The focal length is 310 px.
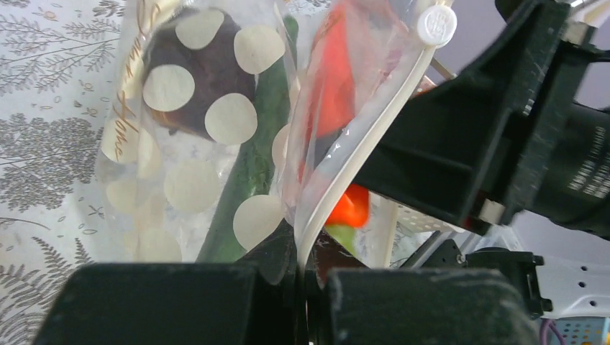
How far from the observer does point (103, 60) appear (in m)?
0.323

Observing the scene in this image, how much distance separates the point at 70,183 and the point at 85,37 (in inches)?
6.31

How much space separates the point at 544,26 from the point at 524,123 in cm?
3.9

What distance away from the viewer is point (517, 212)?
0.428ft

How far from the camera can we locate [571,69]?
0.126m

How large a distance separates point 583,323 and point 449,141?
0.577 meters

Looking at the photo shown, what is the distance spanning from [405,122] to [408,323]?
13.0 cm

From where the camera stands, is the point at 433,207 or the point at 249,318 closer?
the point at 249,318

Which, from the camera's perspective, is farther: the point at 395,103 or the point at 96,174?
the point at 96,174

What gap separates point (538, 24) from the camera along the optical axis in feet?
0.401

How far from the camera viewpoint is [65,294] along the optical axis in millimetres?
32

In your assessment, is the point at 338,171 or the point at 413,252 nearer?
the point at 338,171

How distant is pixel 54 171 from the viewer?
270mm

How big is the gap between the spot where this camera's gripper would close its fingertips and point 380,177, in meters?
0.042

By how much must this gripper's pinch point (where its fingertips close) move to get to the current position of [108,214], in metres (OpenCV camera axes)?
(-0.173, 0.016, 0.122)

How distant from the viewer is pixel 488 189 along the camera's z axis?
135 mm

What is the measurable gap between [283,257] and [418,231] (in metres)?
0.433

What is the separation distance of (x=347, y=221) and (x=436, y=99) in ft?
0.248

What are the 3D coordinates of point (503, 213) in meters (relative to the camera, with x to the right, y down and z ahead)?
(0.083, 0.016, 0.129)

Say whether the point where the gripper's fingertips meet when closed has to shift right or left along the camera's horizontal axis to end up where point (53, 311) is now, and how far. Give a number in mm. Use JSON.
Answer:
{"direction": "left", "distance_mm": 23}

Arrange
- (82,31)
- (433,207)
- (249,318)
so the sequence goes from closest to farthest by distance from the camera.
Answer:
1. (249,318)
2. (433,207)
3. (82,31)

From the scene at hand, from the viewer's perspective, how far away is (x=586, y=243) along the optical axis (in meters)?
0.574

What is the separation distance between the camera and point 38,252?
247 millimetres

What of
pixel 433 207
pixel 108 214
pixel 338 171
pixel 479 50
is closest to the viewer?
pixel 338 171

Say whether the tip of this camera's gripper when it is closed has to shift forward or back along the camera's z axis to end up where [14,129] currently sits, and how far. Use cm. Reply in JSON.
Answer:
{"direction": "forward", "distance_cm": 11.6}

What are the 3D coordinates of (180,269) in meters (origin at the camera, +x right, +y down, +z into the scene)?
(-0.014, 0.010, 0.034)

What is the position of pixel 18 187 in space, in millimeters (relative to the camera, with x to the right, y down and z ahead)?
(-239, 10, 254)
